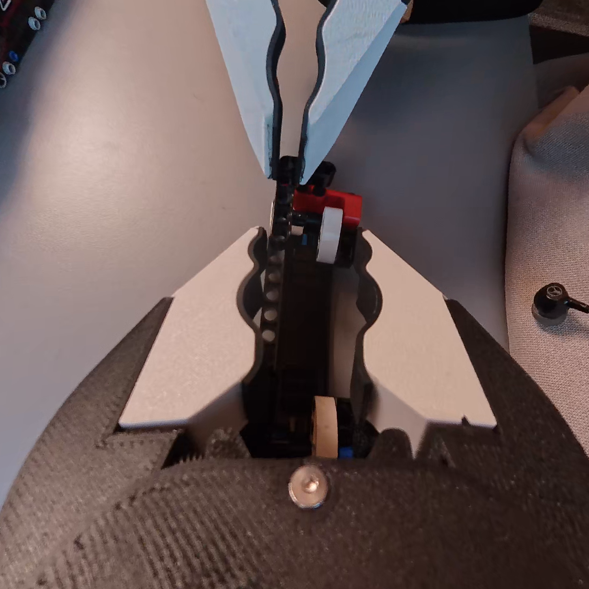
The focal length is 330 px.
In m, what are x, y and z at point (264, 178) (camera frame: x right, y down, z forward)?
(-0.015, -0.062, 0.167)

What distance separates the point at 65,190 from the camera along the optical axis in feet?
0.52

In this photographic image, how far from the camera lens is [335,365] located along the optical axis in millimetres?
151

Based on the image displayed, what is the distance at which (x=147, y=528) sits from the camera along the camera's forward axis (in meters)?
0.05

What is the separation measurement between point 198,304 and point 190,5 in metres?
0.21

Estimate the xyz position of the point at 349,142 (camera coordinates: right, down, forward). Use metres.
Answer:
(0.032, -0.087, 0.176)

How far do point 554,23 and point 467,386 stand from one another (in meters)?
1.90

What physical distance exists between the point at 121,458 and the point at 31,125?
182mm

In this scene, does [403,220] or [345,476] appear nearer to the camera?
[345,476]

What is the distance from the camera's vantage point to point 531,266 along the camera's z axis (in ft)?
0.49

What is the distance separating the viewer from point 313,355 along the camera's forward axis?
143mm

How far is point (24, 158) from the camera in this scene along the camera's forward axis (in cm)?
15.9

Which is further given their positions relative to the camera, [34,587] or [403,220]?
[403,220]

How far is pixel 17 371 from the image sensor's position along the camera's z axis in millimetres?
140

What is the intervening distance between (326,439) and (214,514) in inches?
3.10

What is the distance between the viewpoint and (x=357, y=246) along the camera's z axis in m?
0.12

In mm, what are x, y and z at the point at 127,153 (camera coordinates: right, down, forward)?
(-83, -73, 164)

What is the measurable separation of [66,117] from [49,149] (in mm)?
20

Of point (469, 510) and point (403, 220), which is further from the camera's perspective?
point (403, 220)

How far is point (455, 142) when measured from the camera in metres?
0.18

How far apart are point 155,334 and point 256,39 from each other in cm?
9.3
